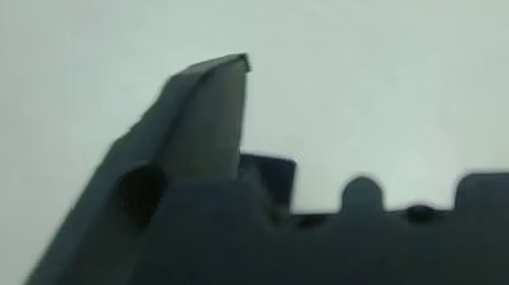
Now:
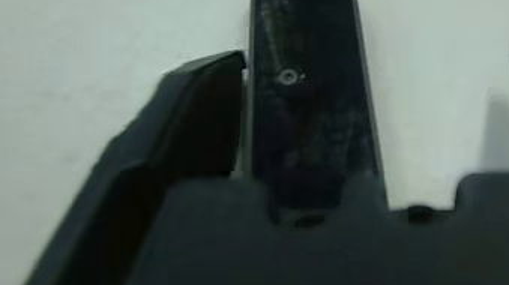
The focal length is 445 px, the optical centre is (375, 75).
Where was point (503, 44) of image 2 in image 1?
hidden
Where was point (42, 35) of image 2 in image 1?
[74, 181]
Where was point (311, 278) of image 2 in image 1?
on the gripper
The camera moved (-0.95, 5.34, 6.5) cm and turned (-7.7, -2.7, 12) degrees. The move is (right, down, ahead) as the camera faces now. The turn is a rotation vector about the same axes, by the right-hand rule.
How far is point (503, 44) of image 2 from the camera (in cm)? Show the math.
Same point in image 1: hidden, so can't triangulate
Depth by eye ≈ 14.0 cm
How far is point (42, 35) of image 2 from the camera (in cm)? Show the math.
Same point in image 1: (74, 181)
Lens distortion: small
Corrected for the turn = (74, 181) rotated by (7.7, 2.7, -12) degrees = (133, 172)
Parallax in y = 172 − 35 = 137 px
Pixels from centre = 172 − 75 = 97 px
Depth = (focal length × move down − pixels from centre × move ahead) ÷ parallax = (445 × 5.34 − 97 × 6.5) ÷ 137 = (2376.3 − 630.5) ÷ 137 = 1745.8 ÷ 137 = 12.7 cm
